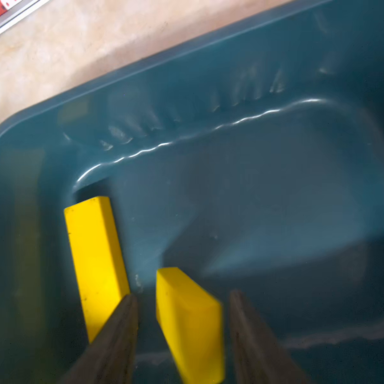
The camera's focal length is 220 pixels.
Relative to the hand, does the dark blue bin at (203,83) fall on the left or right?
right
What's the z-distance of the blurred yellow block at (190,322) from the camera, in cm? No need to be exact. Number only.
8
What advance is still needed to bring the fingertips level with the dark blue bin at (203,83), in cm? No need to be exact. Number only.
6
